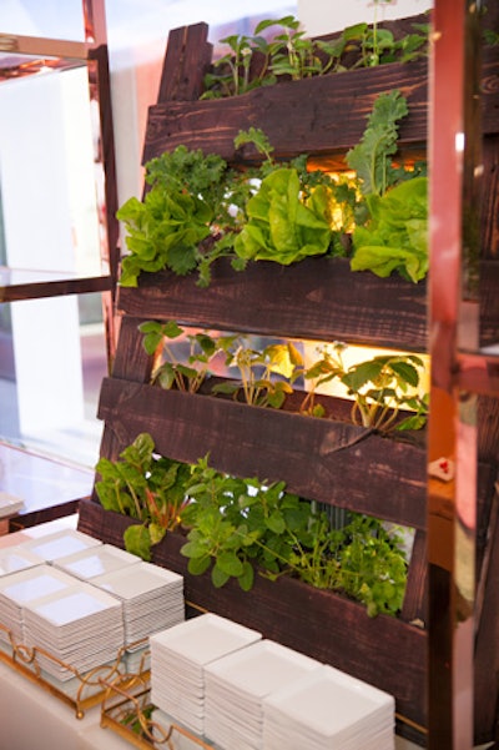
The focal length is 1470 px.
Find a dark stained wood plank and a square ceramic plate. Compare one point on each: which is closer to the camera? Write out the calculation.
Dark stained wood plank: pixel (301, 620), depth ~ 261.8 cm
Square ceramic plate: pixel (329, 701), depth ~ 234.6 cm
Comparison: 234.6 < 261.8
Answer: square ceramic plate
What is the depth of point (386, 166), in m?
2.538
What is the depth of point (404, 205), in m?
2.377
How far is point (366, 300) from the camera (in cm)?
252.0
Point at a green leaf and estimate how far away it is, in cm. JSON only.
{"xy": [378, 144], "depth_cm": 251.9}
